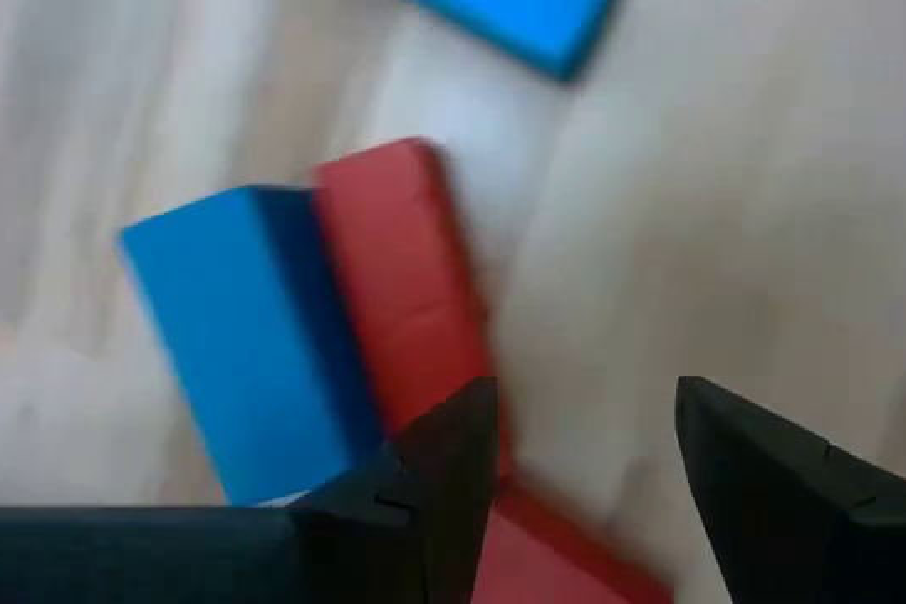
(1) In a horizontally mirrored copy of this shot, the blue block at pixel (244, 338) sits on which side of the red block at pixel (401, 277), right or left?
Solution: right
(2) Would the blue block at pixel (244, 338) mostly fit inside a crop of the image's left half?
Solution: yes
